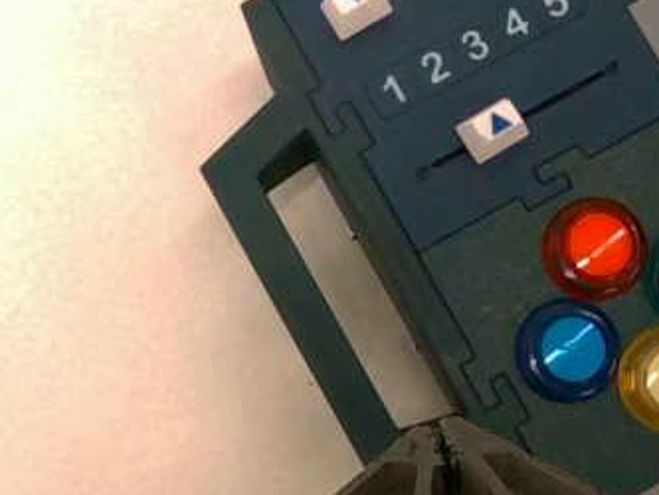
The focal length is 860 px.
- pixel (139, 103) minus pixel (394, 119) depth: 3.9 inches
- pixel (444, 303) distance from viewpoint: 10.5 inches
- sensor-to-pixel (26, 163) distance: 14.8 inches
